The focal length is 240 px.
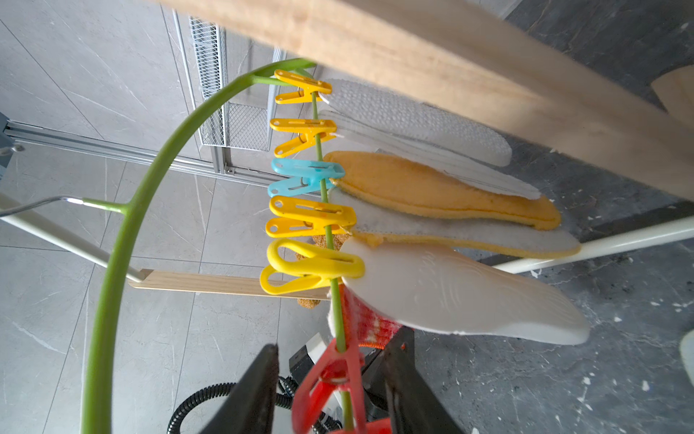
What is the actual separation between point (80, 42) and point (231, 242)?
1.710 ft

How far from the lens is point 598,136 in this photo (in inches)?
2.90

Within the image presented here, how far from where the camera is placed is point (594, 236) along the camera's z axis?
23.3cm

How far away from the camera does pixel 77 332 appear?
608 mm

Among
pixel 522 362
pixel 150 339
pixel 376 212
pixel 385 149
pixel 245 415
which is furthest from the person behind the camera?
pixel 150 339

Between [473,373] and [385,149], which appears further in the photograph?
[473,373]

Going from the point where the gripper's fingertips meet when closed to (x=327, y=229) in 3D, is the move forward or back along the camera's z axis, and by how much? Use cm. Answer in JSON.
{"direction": "forward", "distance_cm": 6.1}

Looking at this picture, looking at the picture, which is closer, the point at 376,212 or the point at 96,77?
the point at 376,212

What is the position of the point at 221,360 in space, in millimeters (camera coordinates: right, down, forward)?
(-318, 379, 689)

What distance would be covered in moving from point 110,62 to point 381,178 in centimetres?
58.2

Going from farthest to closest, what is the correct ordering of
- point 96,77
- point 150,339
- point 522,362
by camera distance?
point 150,339 > point 96,77 > point 522,362

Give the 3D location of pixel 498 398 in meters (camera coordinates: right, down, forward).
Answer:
(0.201, 0.206, 0.296)

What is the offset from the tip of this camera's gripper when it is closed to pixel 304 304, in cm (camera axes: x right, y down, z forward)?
(-8.3, 17.3, 57.6)

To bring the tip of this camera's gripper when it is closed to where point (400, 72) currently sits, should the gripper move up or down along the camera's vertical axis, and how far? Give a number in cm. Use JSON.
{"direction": "up", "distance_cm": 8.2}

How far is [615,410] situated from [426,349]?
22.8 centimetres

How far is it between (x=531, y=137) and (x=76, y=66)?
0.725m

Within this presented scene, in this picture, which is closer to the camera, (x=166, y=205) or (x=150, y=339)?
(x=150, y=339)

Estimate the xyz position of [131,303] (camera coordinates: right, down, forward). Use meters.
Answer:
(-0.548, 0.218, 0.656)

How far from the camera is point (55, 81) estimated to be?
1.652 ft

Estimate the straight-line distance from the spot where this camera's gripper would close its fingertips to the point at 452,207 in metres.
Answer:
0.159

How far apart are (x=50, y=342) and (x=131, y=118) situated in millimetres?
546

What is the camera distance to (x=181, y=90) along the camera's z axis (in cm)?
51.8

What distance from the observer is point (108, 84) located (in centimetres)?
50.7

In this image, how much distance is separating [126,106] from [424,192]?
702 millimetres

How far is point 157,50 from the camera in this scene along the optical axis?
0.434 metres

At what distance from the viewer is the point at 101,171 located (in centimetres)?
70.8

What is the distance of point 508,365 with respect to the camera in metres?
0.291
